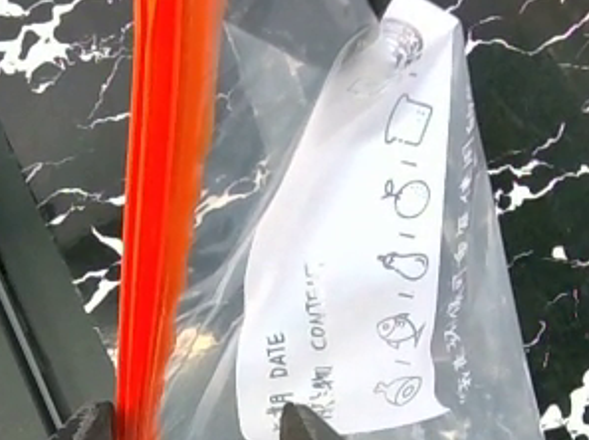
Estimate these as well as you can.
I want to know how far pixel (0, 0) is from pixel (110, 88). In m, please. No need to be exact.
0.09
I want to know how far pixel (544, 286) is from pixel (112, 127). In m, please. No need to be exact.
0.21
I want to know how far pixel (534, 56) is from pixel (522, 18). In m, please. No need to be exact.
0.02
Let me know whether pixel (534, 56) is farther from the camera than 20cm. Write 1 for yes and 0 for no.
1
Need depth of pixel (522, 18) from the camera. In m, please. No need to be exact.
0.39
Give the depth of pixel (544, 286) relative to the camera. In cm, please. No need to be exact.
34
